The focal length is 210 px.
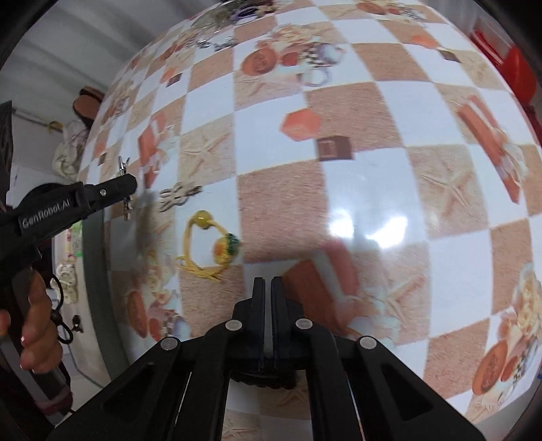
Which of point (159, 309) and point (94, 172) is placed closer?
point (159, 309)

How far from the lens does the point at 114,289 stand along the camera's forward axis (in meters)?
0.204

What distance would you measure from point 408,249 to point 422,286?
0.088 ft

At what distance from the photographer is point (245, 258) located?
0.147 meters

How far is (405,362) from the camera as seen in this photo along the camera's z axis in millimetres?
97

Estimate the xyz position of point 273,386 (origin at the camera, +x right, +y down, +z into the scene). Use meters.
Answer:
(0.006, 0.112, 0.121)

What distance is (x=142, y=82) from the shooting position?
0.257m

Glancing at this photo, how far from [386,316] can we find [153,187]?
234mm

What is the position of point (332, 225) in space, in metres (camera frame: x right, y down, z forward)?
(0.042, -0.004, 0.128)

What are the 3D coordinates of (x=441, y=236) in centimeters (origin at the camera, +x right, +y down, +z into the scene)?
(11.5, 0.4, 10.0)

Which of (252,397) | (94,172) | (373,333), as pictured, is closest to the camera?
(373,333)

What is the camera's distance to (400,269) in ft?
0.359

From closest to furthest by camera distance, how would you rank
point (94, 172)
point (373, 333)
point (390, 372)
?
1. point (390, 372)
2. point (373, 333)
3. point (94, 172)

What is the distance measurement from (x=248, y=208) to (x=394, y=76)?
0.577ft

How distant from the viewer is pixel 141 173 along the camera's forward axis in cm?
20.4

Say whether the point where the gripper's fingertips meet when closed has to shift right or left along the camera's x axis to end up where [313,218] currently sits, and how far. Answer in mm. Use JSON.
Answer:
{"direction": "right", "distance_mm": 30}

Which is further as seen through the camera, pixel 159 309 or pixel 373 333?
pixel 159 309

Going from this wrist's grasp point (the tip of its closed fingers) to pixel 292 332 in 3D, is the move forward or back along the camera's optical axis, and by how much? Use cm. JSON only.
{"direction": "back", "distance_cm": 5.4}

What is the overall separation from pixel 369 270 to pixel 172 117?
0.245m

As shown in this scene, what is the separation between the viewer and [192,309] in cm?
15.8

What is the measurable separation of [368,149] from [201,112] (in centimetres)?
16.2

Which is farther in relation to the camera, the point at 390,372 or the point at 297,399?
the point at 297,399

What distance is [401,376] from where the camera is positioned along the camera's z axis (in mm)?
45

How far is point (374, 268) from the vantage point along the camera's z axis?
0.116 meters

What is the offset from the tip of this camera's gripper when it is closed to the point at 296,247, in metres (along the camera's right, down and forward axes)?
(0.019, -0.026, 0.006)

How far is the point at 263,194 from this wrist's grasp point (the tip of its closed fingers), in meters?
0.066

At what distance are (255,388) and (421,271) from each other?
0.149 meters
